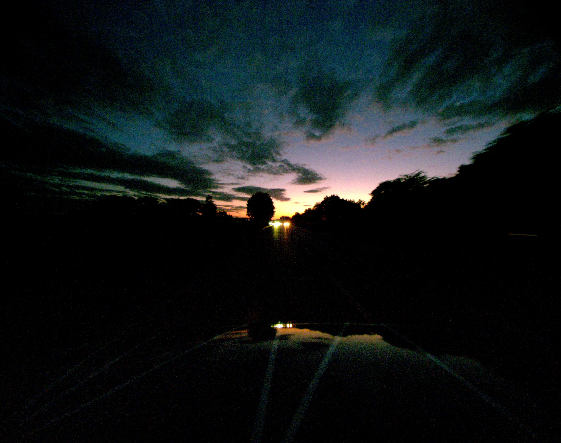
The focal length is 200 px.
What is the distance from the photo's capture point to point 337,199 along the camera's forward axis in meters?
73.3

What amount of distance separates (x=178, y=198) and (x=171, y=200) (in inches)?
96.7

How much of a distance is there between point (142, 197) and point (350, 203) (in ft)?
218

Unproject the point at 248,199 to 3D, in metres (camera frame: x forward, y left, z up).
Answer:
(67.70, 11.43, 8.12)

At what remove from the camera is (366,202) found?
262ft

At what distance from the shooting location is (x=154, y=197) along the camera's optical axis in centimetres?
6807

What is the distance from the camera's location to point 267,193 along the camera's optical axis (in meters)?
70.8

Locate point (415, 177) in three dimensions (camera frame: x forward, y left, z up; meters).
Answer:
(29.33, -19.95, 6.92)

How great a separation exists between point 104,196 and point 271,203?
171ft

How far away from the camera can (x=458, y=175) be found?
38.5 metres

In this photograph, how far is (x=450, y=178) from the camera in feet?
132

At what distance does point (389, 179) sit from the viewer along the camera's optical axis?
36.2m

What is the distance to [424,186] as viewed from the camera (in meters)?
31.7

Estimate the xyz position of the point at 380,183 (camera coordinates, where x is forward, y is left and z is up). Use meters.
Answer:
(41.00, -20.49, 8.33)

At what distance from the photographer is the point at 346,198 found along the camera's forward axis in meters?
63.8
